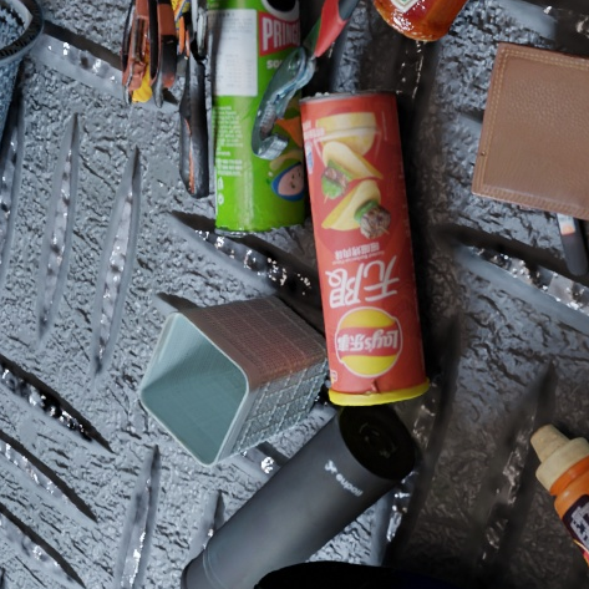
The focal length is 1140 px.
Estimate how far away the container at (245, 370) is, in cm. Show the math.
Edges: (142, 380), (326, 380)
Physical size across the view ≈ 13.8 cm
Size in pixels = 326 - 142 = 184 px
Depth = focal length · physical size / size in pixels = 1140 · 13.8 / 184 = 85.5 cm
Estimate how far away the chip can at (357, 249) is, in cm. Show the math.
Edges: (347, 93), (379, 404)
Physical size across the view ≈ 21.9 cm
Size in pixels = √((379 - 347)² + (404 - 93)²) = 313 px
Depth = focal length · physical size / size in pixels = 1140 · 21.9 / 313 = 79.8 cm
